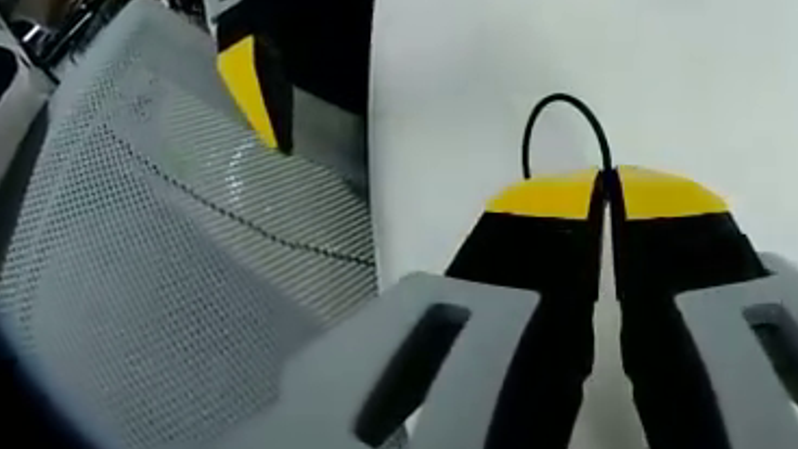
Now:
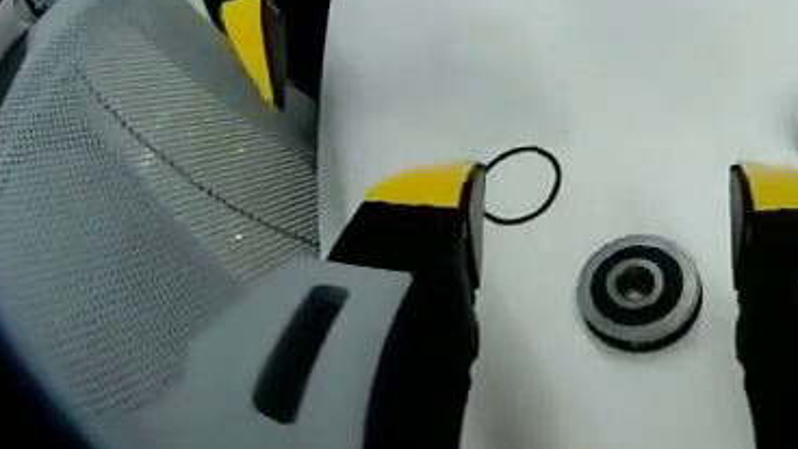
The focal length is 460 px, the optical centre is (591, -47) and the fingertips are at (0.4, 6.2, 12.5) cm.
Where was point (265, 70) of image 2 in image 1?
[265, 116]
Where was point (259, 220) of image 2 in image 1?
[309, 254]
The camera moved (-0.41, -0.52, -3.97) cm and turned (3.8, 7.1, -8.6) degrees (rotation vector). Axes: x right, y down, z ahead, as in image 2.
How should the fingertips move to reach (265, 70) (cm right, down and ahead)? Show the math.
Match in image 1: (265, 116)
Lens distortion: too large to triangulate
Depth by eye ≈ 13.1 cm
Right of the camera ≈ -11.7 cm
Down from the camera ≈ 4.2 cm
Offset = (right, down, depth) − fingertips = (-11.7, 4.2, 13.1) − (0.4, 6.2, 12.5) = (-12.1, -2.0, 0.6) cm
Between the fingers? no
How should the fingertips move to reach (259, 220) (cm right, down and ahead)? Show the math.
Match in image 1: (309, 254)
Lens distortion: noticeable, but triangulation still works here
Corrected for the turn = (309, 254) rotated by (-3.8, -7.1, 8.6) degrees = (154, 275)
Parallax in x = 154 − 259 = -105 px
Pixels from centre = 154 − 591 = -437 px
Depth = (focal length × move right − pixels from centre × move ahead) / parallax = (460 × (-0.41) − (-437) × (-3.97)) / (-105) = (-188.6 − 1734.89) / (-105) = -1923.49 / (-105) = 18.3 cm
Right of the camera ≈ -19.6 cm
Down from the camera ≈ 15.8 cm
Offset = (right, down, depth) − fingertips = (-19.6, 15.8, 18.3) − (0.4, 6.2, 12.5) = (-20.0, 9.6, 5.8) cm
Between the fingers? no
